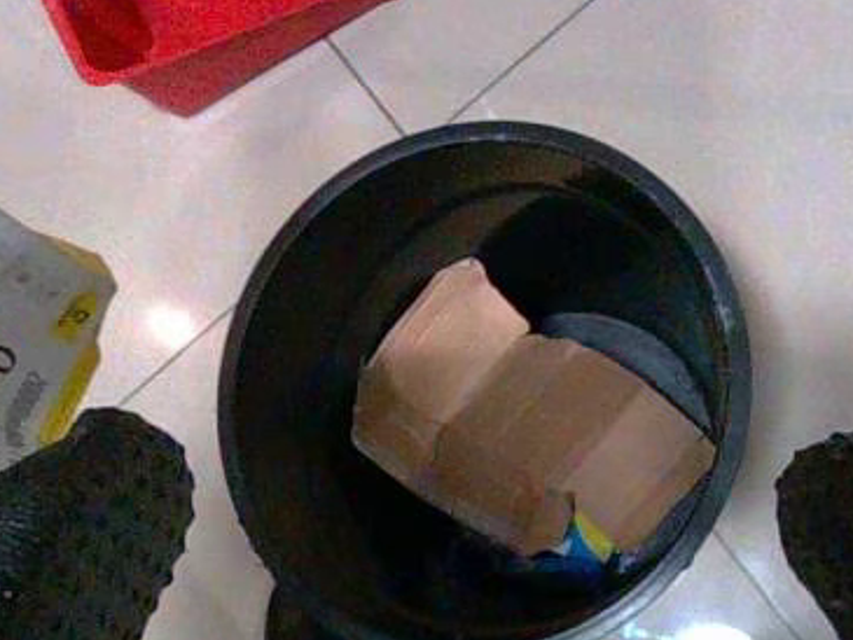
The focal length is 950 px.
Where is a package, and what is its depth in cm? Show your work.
Position in the image: (517, 430)
Edge pixels: (389, 336), (654, 526)
Apparent span = √((654 − 389)² + (526 − 336)²) = 326 px
Actual span ≈ 20.4 cm
Distance from the camera = focal length × actual span ÷ apparent span = 950 × 20.4 ÷ 326 = 59.4 cm
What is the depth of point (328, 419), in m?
0.55
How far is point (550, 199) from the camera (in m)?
0.49
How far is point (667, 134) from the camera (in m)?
0.65
